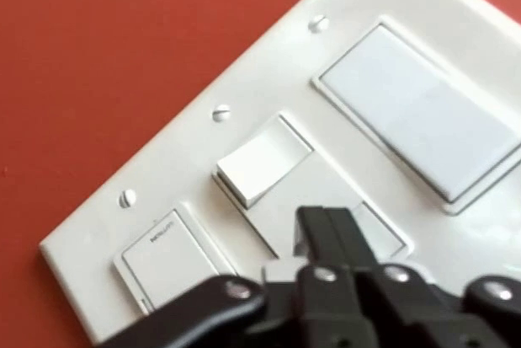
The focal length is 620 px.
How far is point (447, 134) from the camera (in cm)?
18.1
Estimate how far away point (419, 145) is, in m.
0.183
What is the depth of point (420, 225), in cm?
17.7
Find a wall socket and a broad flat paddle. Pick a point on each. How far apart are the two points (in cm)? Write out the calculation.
Wall socket: pixel (353, 152), depth ≈ 19.1 cm
Broad flat paddle: pixel (426, 115), depth ≈ 18.6 cm
Difference in the image plane ≈ 2.3 cm
Depth difference = 19.1 − 18.6 = 0.5 cm
Distance = √(difference in the image plane² + depth difference²) = √(2.3² + 0.5²) = 2.4 cm
